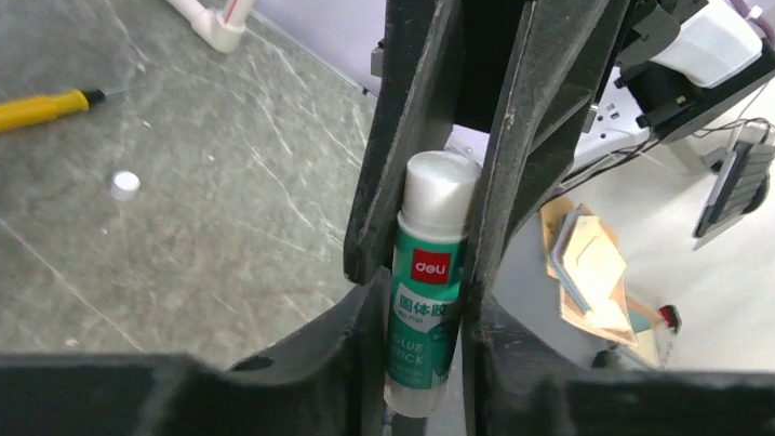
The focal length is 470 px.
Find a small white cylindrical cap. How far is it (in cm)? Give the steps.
Pixel: (443, 174)
Edge pixels: (404, 189), (471, 198)
Size in the image = sqrt((471 - 404)^2 + (198 - 189)^2) = 68 px
True size: about 1.4 cm
Depth = focal length * true size / size in the image = 470 * 1.4 / 68 = 9.7 cm
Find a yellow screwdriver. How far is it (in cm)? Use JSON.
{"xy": [14, 115], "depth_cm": 38.8}
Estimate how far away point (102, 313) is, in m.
0.377
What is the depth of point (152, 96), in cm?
49.4
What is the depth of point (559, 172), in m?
0.145
